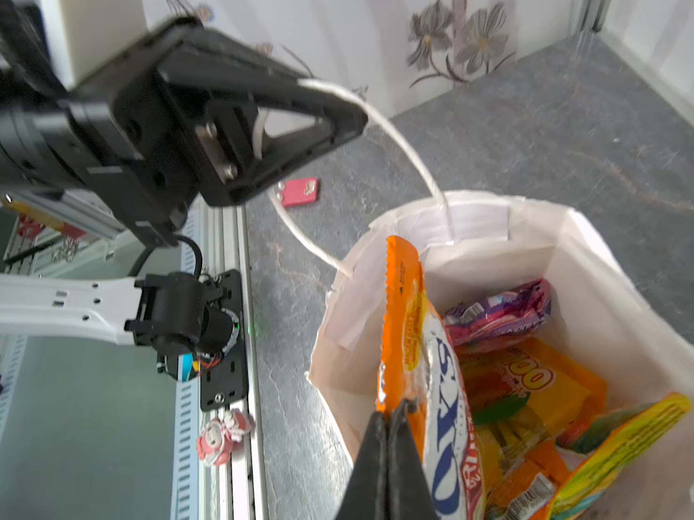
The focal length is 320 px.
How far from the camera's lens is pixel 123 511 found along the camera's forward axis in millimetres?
488

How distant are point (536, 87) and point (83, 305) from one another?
696 millimetres

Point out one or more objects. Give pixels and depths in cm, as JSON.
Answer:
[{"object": "purple-pink packet", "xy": [504, 311], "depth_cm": 25.9}]

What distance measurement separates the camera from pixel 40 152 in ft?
0.51

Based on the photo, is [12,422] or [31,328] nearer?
[31,328]

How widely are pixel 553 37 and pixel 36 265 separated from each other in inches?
45.86

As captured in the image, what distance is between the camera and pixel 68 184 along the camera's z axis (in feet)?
0.56

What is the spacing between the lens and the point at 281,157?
17.0cm

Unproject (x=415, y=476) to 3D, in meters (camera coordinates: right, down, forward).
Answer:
(0.016, 0.044, 0.070)

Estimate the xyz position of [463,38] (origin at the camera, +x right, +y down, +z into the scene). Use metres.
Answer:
(0.211, -0.373, 0.537)

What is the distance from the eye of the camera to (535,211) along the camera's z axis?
0.18 metres

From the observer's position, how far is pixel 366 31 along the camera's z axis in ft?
1.65

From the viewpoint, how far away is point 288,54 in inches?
20.35

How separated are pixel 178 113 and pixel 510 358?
32.4cm

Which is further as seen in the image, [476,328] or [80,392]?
[80,392]

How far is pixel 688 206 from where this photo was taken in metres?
0.35

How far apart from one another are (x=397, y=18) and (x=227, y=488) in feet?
2.25

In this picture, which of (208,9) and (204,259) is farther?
(204,259)
